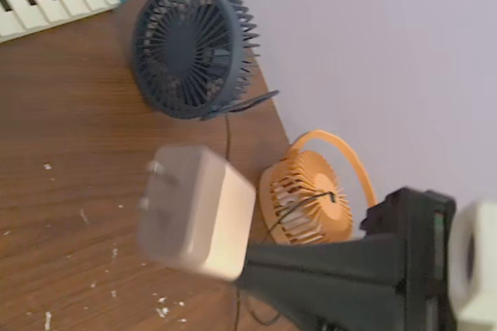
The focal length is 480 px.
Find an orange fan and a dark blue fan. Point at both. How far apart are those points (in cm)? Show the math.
Orange fan: pixel (304, 220), depth ≈ 59.6 cm
Dark blue fan: pixel (196, 25), depth ≈ 48.4 cm
Gap across the image ≈ 24.0 cm
Depth gap = 59.6 - 48.4 = 11.2 cm
Straight-line distance = √(gap across the image² + depth gap²) = √(24.0² + 11.2²) = 26.5 cm
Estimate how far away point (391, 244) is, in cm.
22.6
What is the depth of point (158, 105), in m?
0.525
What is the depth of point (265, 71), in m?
0.811
